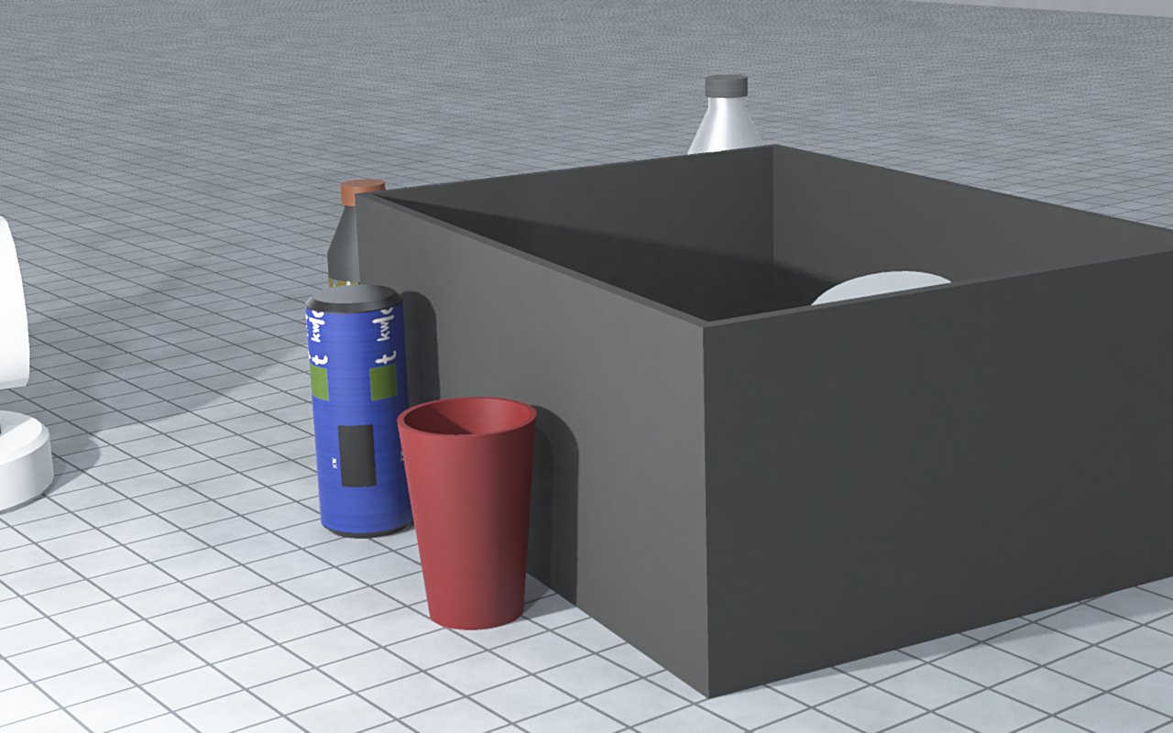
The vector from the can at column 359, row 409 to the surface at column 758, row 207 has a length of 35.9 centimetres.
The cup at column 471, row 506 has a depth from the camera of 91.9 centimetres.
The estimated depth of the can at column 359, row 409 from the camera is 104.9 centimetres.
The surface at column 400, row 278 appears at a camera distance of 111.1 centimetres.
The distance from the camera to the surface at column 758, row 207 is 128.6 centimetres.
